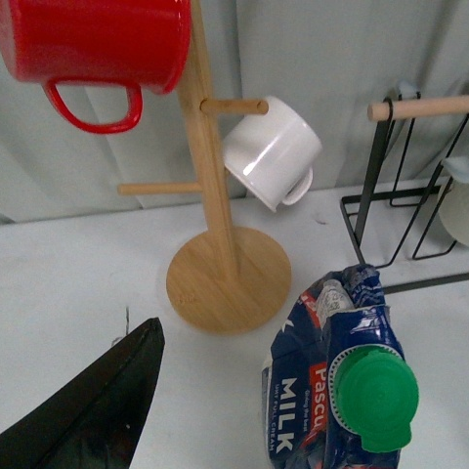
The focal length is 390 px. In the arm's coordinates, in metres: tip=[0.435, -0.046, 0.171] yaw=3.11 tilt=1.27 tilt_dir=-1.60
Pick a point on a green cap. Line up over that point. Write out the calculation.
Green cap: pixel (374, 399)
Where the gripper would land: (293, 447)
Offset right in the picture ≈ 0.025 m
Offset up in the picture ≈ -0.002 m
Picture right, in the arm's axes = (cos(yaw), sin(yaw)) = (cos(3.11), sin(3.11)) = (-1.000, 0.032)
Picture up, in the arm's axes = (-sin(yaw), cos(yaw)) = (-0.032, -1.000)
Move = offset right × picture right + offset up × picture up = 0.025 × (-1.000, 0.032) + (-0.002) × (-0.032, -1.000) = (-0.025, 0.003) m
Target = tip + move = (0.435, -0.046) + (-0.025, 0.003) = (0.410, -0.043) m
Length of the move = √((-0.025)² + 0.003²) = 0.025 m
Already lined up (within 0.02 m)? 0.025 ≥ 0.02, so no
